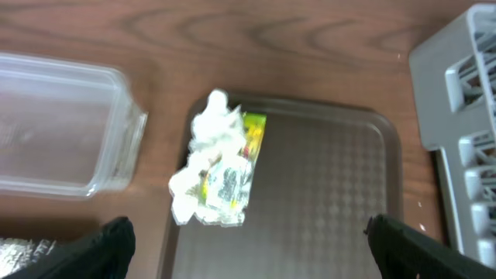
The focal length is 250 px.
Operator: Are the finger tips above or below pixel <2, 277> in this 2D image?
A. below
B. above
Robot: B.
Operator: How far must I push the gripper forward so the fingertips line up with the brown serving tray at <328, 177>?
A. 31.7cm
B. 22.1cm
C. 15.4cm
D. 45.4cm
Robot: B.
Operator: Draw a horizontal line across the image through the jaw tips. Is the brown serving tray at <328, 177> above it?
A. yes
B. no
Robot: A.
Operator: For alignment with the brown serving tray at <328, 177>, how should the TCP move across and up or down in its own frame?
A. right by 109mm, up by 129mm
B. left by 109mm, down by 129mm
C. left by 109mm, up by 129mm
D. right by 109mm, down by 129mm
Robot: D.
